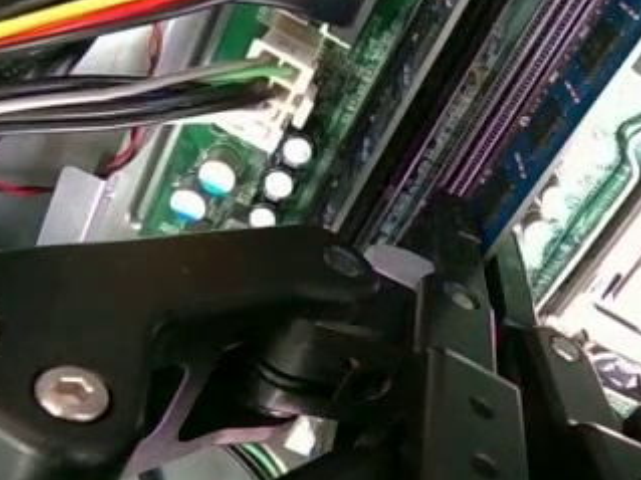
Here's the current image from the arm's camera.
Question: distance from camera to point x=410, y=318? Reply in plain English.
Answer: Point x=410, y=318 sits 11.9 cm from the camera.

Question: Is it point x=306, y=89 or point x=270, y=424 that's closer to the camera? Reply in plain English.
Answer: Out of point x=306, y=89 and point x=270, y=424, closest to the camera is point x=270, y=424.

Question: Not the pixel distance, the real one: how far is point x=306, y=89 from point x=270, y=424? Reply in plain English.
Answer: Going straight from point x=306, y=89 to point x=270, y=424 covers 6.8 cm.

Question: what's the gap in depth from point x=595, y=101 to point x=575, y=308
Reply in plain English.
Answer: The camera's distance to point x=575, y=308 is greater than its distance to point x=595, y=101 by 4.0 cm.

